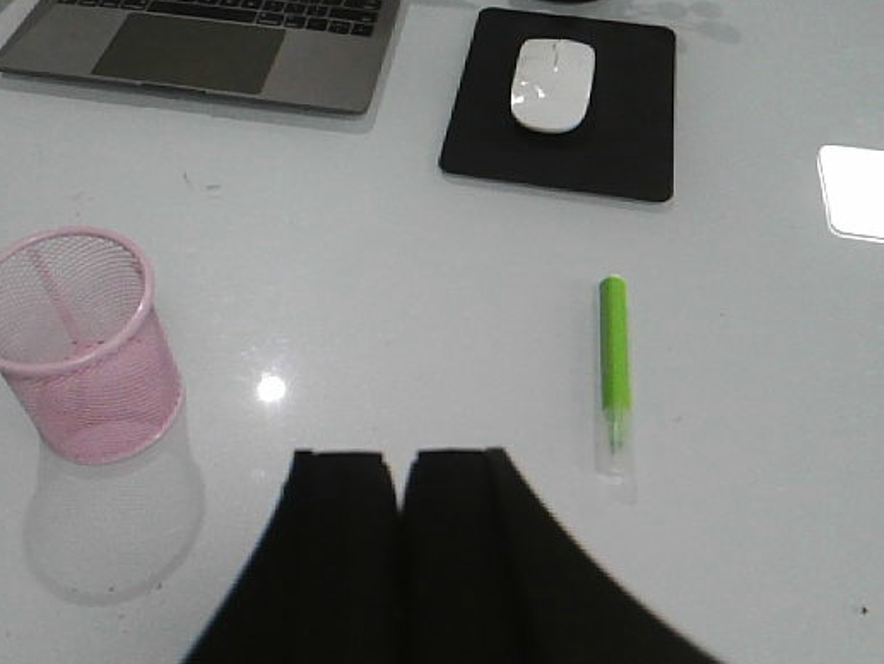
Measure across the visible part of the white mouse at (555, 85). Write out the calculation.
Actual size ≈ 5.7 cm
Edge pixels: (513, 77), (590, 93)
Size in pixels = √((590 - 513)² + (93 - 77)²) = 79 px
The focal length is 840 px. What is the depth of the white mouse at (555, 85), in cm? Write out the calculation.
Distance = focal length · actual size / size in pixels = 840 · 5.7 / 79 = 60.6 cm
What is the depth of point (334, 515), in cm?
9.9
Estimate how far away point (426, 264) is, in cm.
54.7
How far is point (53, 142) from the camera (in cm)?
62.4
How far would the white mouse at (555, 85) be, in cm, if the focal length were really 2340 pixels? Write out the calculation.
Distance = focal length · actual size / size in pixels = 2340 · 5.7 / 79 = 168.8 cm
